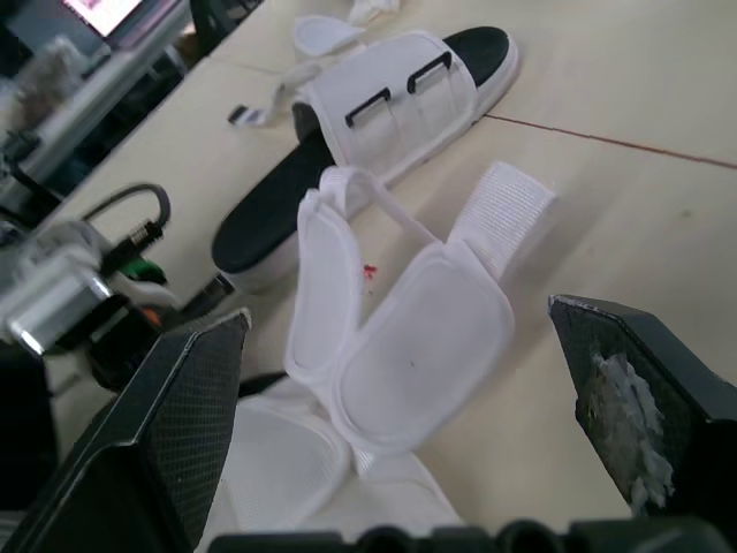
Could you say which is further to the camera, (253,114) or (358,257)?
(253,114)

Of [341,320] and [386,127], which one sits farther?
[386,127]

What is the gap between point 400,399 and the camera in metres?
0.169

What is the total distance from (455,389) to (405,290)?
4.0 cm

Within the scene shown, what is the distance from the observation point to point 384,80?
286 mm

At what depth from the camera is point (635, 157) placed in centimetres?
22.7

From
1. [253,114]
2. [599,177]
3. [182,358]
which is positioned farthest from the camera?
[253,114]

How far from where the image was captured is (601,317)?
0.265 feet

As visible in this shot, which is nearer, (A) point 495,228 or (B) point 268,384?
(A) point 495,228

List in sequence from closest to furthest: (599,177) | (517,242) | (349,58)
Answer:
(517,242) < (599,177) < (349,58)

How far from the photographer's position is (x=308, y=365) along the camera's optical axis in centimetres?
20.0

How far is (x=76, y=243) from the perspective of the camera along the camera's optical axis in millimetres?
248

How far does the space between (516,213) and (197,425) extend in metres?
0.142

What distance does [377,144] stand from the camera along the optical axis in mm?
282

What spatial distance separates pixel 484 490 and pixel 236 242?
0.234 metres

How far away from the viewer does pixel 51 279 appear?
0.205 metres

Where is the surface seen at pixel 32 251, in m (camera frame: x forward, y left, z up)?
(0.242, 0.184, 0.017)

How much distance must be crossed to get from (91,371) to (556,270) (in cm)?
24.0

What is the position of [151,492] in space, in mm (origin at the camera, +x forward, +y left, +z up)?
(61, 30, -29)

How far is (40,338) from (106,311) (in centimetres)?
3.0

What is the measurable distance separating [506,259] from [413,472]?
0.099m

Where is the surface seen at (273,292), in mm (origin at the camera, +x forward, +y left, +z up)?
(311, 66, -7)

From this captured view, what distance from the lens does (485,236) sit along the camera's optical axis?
0.594ft
